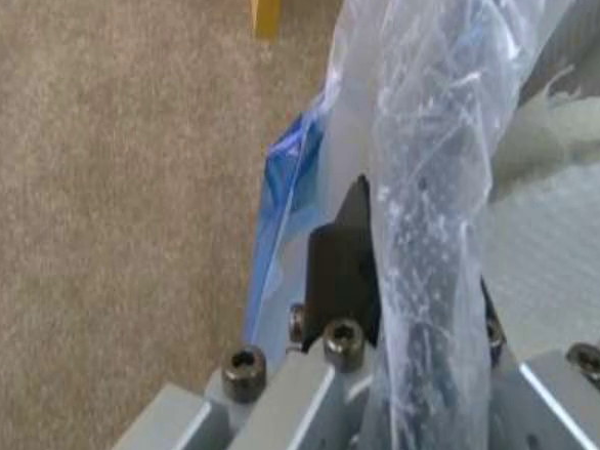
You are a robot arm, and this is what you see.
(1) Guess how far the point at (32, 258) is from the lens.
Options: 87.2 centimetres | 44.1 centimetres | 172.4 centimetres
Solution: 44.1 centimetres
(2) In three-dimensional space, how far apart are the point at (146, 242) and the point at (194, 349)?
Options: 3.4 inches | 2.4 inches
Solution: 3.4 inches
